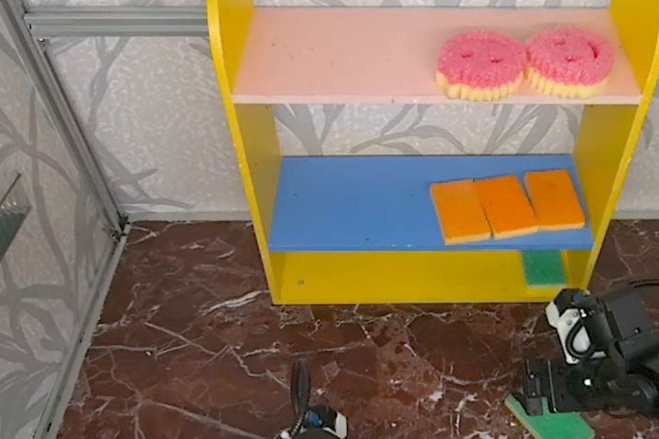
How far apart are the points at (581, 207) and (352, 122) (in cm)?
40.1
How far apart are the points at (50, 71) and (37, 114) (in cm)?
7.5
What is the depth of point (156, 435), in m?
0.965
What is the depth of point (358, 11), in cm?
96.5
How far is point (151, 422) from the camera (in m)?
0.980
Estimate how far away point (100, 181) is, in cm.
118.8
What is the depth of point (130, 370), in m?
1.037
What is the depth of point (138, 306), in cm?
110.9
